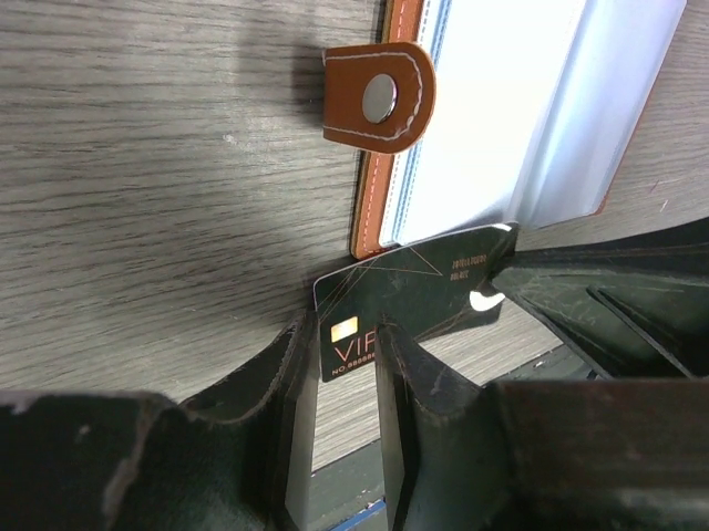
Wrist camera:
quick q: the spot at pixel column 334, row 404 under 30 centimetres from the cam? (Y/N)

Y

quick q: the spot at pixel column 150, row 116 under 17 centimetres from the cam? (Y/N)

Y

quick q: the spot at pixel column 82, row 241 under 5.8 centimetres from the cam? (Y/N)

N

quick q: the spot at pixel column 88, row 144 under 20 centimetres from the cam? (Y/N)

Y

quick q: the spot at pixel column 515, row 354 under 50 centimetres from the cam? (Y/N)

Y

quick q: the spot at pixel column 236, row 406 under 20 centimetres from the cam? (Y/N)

Y

